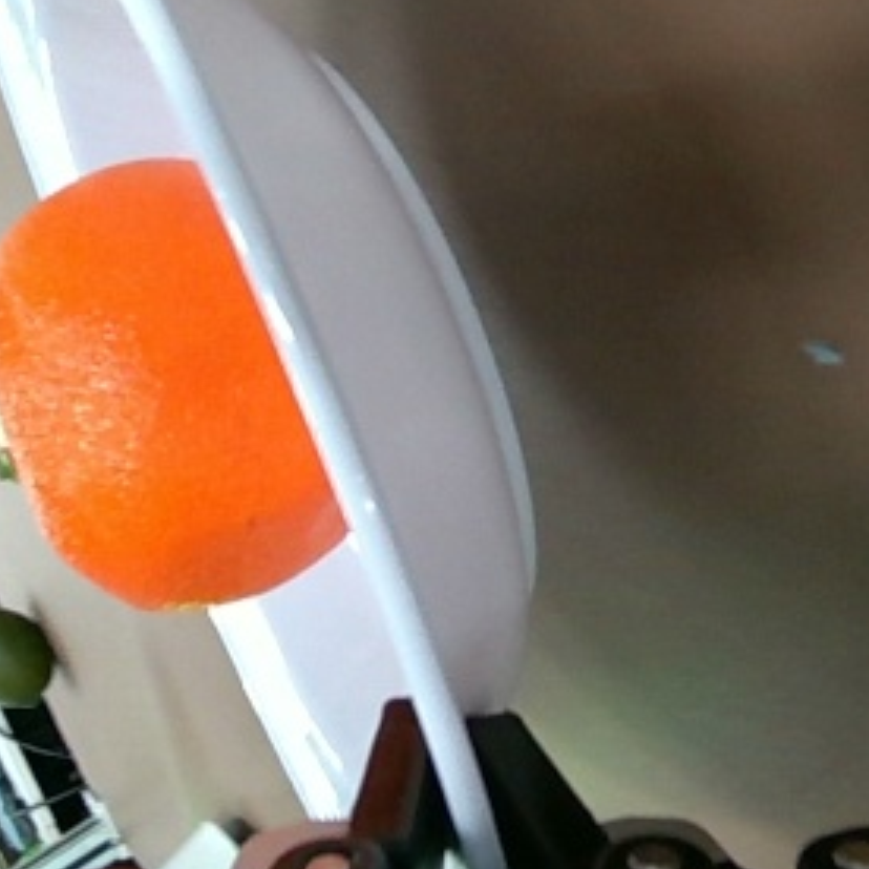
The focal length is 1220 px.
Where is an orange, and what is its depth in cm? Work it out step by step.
Pixel: (155, 426)
Edges: (59, 194), (224, 600)
Size in the image = √((224 - 59)² + (600 - 194)²) = 438 px
Physical size ≈ 6.7 cm
Depth = focal length × physical size / size in the image = 1220 × 6.7 / 438 = 18.7 cm
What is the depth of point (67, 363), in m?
0.175
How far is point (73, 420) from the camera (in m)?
0.175
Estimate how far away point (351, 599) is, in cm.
23.1
